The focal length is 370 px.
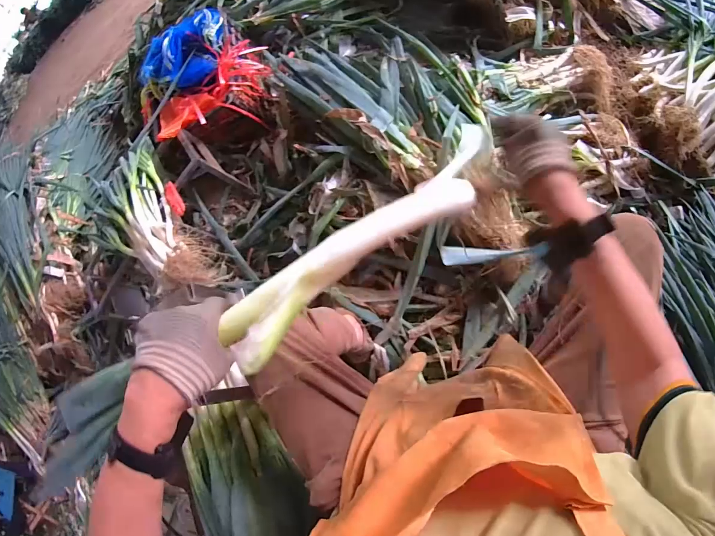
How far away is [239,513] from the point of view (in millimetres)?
604

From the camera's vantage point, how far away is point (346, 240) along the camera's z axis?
330 millimetres

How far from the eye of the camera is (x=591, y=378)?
379 millimetres

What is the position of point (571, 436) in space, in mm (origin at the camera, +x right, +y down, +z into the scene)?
(168, 134, 236)

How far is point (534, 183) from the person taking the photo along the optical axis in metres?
0.328

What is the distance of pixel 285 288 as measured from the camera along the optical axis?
31.7 centimetres

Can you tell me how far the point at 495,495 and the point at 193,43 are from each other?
1.353 metres

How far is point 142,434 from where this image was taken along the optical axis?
0.254 m

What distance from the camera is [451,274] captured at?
33.81 inches

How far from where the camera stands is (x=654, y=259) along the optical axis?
38.1 centimetres

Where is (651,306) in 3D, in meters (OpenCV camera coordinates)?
(0.276, 0.038, 0.268)

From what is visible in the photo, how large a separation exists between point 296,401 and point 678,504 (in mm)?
456

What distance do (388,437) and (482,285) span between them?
48.6 cm

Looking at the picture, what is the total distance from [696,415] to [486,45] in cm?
118.5

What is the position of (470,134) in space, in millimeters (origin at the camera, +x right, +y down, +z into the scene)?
(132, -157, 401)

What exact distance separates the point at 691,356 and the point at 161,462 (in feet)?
2.592

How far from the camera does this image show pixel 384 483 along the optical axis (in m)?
0.258
